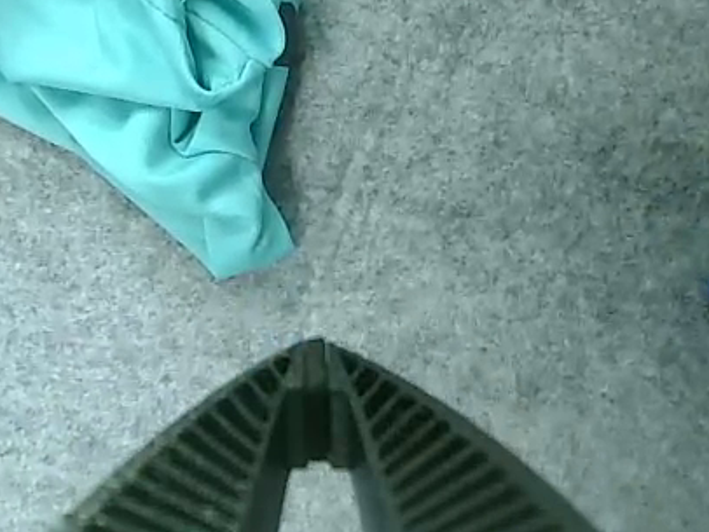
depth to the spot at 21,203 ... 28 cm
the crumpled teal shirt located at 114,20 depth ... 23 cm
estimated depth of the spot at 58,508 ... 28 cm
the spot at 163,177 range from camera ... 24 cm
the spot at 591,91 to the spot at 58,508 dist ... 23 cm
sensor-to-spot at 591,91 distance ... 26 cm
